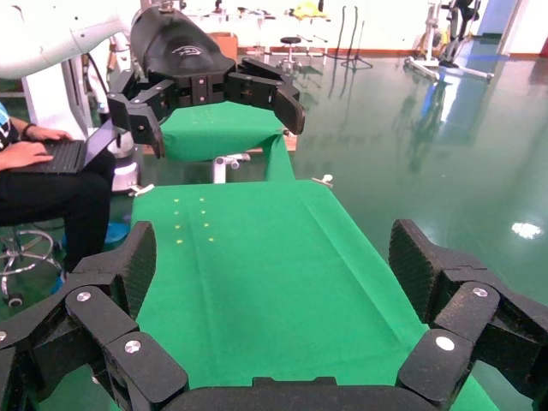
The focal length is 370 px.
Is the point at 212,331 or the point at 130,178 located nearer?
the point at 212,331

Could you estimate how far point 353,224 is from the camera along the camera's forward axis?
90.9 cm

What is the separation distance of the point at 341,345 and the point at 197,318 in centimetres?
25.0

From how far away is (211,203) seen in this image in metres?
0.96

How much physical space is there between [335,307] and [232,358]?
0.21 metres

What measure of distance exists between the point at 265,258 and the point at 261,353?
9.12 inches

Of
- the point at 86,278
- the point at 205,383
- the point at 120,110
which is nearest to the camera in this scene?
the point at 86,278

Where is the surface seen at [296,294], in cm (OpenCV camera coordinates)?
(4.2, 17.0, 71.2)

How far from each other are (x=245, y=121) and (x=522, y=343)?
4.565ft

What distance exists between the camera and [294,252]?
2.671ft

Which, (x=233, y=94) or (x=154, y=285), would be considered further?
(x=154, y=285)

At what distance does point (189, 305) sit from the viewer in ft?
2.20

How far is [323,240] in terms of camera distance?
85.3 centimetres

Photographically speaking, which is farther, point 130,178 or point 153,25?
point 130,178

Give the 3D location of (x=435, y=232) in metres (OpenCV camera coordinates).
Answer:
(0.781, 0.132, 1.865)

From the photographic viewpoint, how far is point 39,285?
1297mm

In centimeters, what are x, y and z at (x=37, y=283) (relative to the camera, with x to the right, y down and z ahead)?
(-87.0, 28.8, 130.6)

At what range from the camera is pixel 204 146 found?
1.36 metres

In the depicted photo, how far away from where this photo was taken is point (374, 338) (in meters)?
0.64

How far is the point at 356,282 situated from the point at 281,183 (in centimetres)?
40.2

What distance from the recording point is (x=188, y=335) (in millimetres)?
617

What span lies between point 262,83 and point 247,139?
3.673 feet

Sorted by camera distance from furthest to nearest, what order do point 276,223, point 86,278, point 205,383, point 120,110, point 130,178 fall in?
point 130,178
point 276,223
point 205,383
point 120,110
point 86,278
